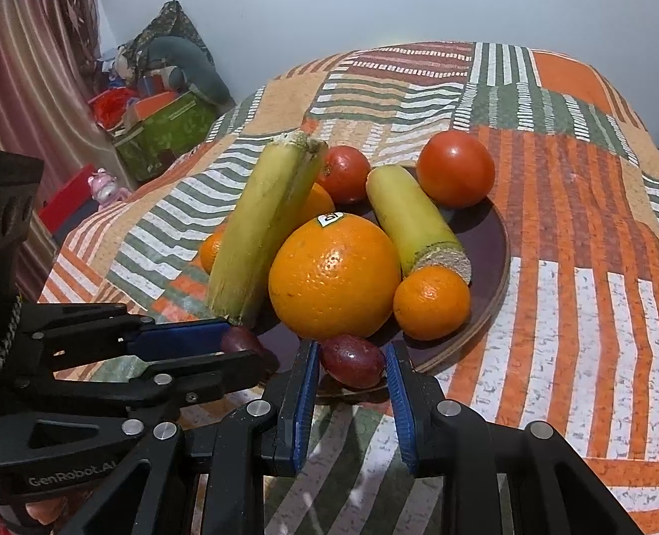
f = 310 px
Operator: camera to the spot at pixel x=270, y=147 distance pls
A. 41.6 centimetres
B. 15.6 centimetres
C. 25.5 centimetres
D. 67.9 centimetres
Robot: B.
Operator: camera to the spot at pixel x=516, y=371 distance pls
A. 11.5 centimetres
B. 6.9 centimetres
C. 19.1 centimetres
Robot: A.
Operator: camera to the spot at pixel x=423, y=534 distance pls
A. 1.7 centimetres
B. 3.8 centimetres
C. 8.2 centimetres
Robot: C.
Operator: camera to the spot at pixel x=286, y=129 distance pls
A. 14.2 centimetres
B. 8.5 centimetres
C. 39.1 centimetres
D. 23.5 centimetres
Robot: C.
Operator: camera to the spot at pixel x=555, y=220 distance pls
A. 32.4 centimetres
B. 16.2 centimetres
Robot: B.
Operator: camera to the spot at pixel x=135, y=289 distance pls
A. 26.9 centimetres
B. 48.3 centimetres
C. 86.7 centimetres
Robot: A.
